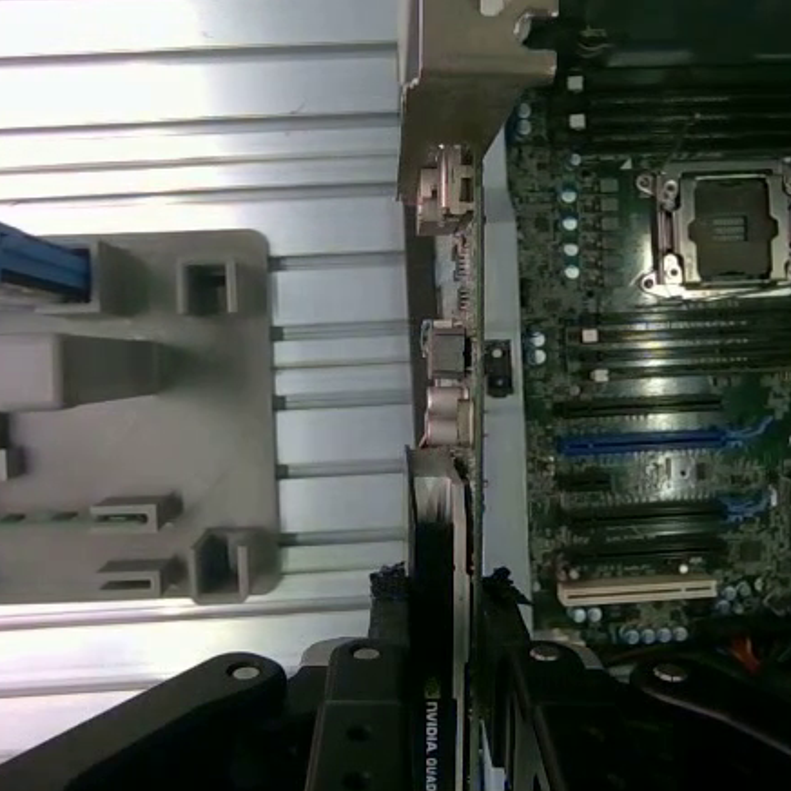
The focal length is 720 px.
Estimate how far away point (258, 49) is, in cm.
40.4
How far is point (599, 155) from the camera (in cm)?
39.2
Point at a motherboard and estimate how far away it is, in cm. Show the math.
Position in the image: (744, 245)
Opposite edges: (741, 71), (741, 615)
Apparent size = 615 − 71 = 544 px
Real size ≈ 30.3 cm
Depth = focal length × real size / apparent size = 720 × 30.3 / 544 = 40.1 cm
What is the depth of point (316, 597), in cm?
41.7
